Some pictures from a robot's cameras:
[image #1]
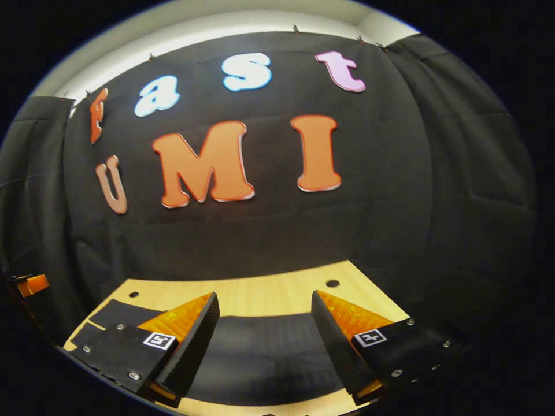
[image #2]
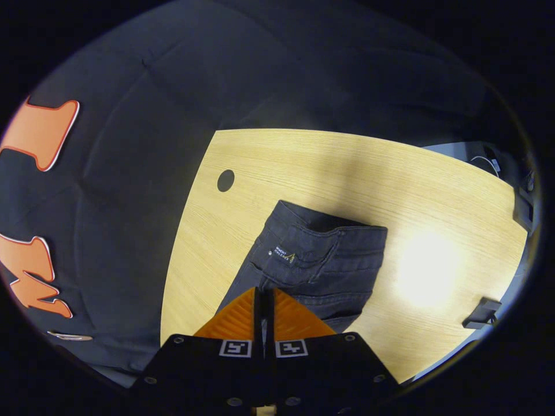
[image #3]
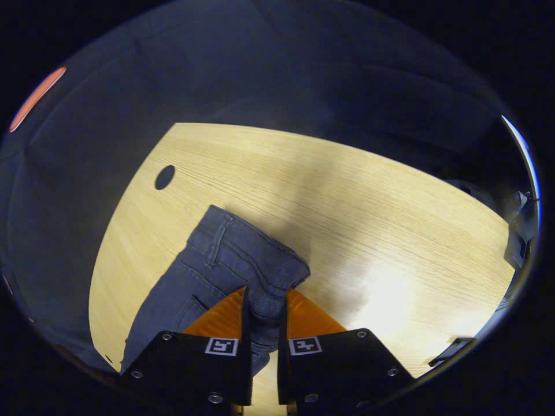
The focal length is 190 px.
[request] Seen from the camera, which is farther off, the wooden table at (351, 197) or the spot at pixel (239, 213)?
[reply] spot at pixel (239, 213)
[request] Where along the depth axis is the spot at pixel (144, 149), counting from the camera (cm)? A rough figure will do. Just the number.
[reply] 33
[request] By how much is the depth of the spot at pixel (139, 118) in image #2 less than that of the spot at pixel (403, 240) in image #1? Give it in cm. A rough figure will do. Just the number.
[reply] 49
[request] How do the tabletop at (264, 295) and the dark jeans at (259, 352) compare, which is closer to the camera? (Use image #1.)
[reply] dark jeans
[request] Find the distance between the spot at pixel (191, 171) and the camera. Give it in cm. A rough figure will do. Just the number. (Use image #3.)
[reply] 28
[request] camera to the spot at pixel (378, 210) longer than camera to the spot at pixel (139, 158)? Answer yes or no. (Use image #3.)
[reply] No
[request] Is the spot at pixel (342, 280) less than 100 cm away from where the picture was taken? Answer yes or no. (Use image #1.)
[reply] Yes
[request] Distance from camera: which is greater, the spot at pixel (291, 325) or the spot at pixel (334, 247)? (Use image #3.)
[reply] spot at pixel (334, 247)
